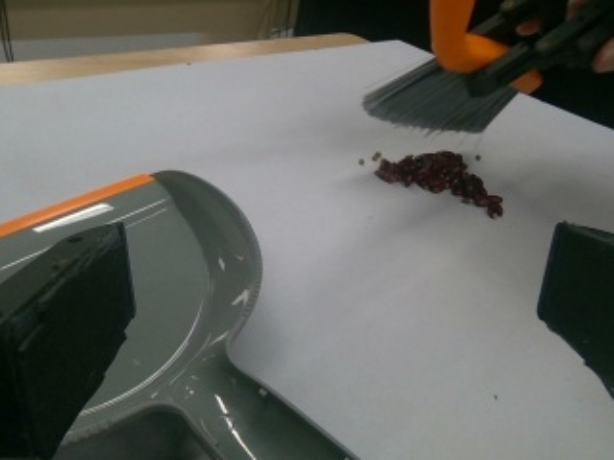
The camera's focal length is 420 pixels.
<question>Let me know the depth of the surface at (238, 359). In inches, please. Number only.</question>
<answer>7.3</answer>
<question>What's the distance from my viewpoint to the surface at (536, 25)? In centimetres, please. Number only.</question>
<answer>29.3</answer>
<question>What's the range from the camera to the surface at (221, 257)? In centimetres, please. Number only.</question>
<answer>21.8</answer>
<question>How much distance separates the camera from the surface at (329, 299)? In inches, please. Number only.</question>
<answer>8.8</answer>
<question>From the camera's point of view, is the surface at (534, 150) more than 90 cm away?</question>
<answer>nope</answer>
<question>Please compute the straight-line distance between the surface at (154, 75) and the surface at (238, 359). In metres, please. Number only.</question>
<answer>0.325</answer>
